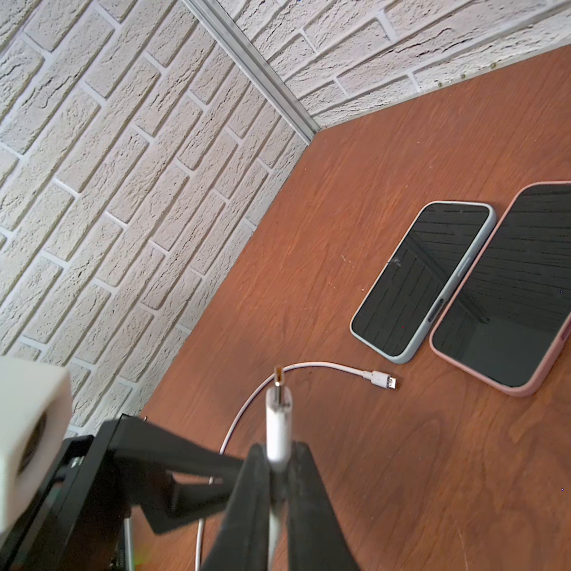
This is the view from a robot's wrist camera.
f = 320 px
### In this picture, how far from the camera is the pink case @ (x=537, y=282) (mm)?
Somewhere near 219 mm.

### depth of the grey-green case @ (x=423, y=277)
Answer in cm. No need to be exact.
29 cm.

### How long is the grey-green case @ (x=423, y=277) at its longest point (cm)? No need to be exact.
Approximately 15 cm.

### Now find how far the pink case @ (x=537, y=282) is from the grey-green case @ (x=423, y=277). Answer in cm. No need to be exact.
It comes to 9 cm.

